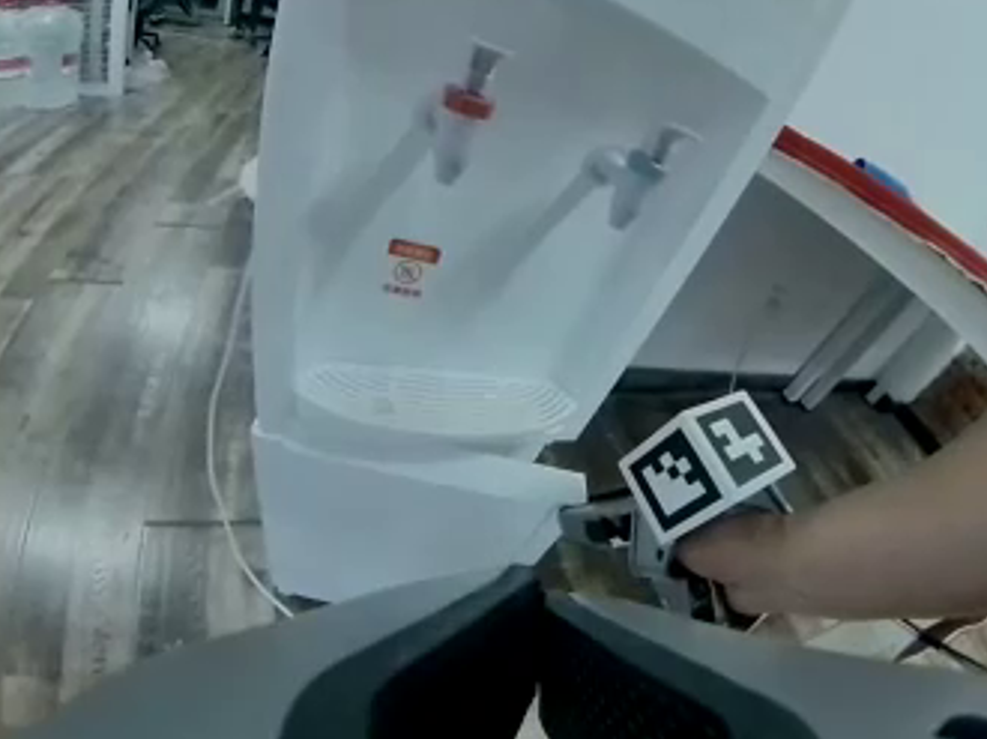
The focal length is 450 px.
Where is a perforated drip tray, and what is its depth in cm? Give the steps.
Pixel: (462, 408)
Opposite edges: (296, 391), (570, 416)
Apparent size = sqrt((570 - 296)**2 + (416 - 391)**2) = 275 px
Actual size ~ 22.7 cm
Depth = focal length * actual size / apparent size = 450 * 22.7 / 275 = 37.1 cm
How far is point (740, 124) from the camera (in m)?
0.247
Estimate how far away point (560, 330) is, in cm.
37.5
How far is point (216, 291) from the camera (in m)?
0.943
